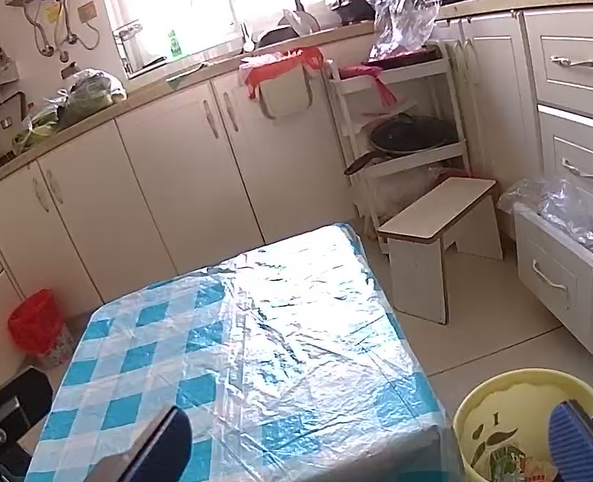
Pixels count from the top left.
**Out of the surface at <510, 379> and the surface at <543, 140>, which one is the farther away?**
the surface at <543, 140>

**Out of the surface at <569, 346> and the surface at <439, 304>, which one is the farther away?**
the surface at <439, 304>

**Out of the surface at <186, 282> and the surface at <242, 23>, which one is the farther away?**
the surface at <242, 23>

